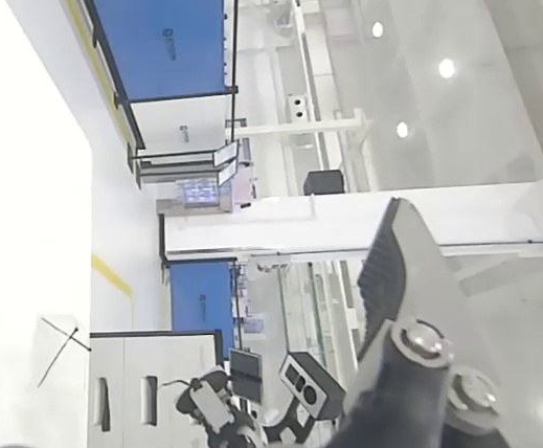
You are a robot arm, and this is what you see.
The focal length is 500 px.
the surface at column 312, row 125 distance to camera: 6.0 m.
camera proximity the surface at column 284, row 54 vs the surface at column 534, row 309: The surface at column 534, row 309.
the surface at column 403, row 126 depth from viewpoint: 6.1 m.
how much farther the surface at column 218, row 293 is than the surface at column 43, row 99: 4.1 m.
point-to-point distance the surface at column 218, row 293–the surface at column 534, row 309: 2.6 m.
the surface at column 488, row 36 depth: 5.0 m.
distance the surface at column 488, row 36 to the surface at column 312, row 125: 1.9 m.
